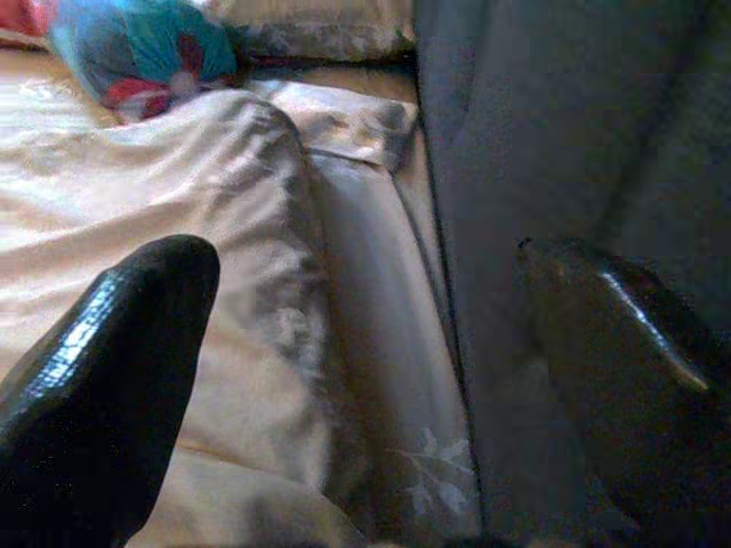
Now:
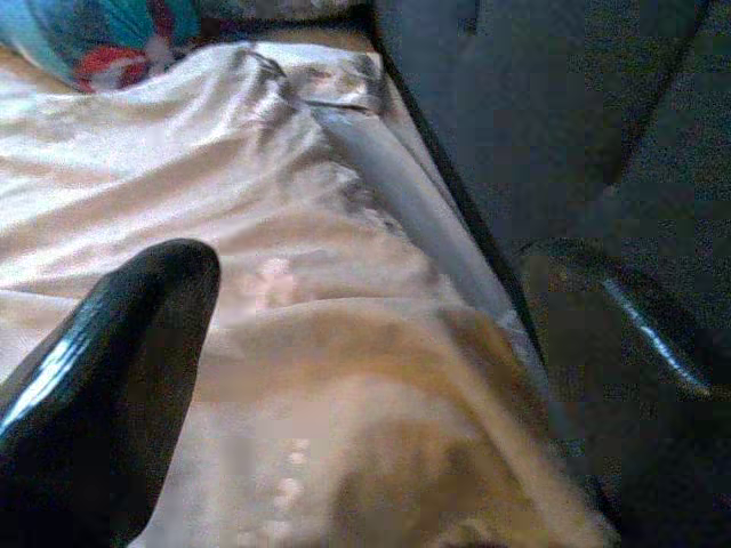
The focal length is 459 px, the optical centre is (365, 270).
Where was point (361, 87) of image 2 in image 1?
[378, 142]
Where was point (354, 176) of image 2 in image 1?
[291, 264]
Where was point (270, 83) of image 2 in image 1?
[254, 139]
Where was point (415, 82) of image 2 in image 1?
[432, 144]
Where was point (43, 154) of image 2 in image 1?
[23, 188]
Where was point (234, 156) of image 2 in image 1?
[182, 221]
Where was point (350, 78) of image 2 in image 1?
[368, 131]
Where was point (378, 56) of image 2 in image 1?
[414, 107]
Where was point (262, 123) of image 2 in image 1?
[220, 187]
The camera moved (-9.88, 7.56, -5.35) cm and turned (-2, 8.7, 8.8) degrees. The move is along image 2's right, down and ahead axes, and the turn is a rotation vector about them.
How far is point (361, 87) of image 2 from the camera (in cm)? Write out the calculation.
Same point in image 1: (378, 142)
Lens distortion: small
With the camera's turn undone = (378, 142) rotated by (2, -8.7, -8.8) degrees = (287, 128)
Parallax in x = 287 - 361 = -74 px
Pixels from centre = 287 - 365 = -78 px
Depth = (focal length × move right - pixels from centre × move ahead) / parallax = (459 × (-9.88) - (-78) × (-5.35)) / (-74) = (-4534.92 - 417.3) / (-74) = -4952.22 / (-74) = 66.9 cm
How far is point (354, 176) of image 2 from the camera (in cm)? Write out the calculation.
Same point in image 1: (291, 264)
Lens distortion: small
With the camera's turn undone = (291, 264) rotated by (2, -8.7, -8.8) degrees = (216, 265)
Parallax in x = 216 - 354 = -138 px
Pixels from centre = 216 - 365 = -149 px
Depth = (focal length × move right - pixels from centre × move ahead) / parallax = (459 × (-9.88) - (-149) × (-5.35)) / (-138) = (-4534.92 - 797.15) / (-138) = -5332.07 / (-138) = 38.6 cm
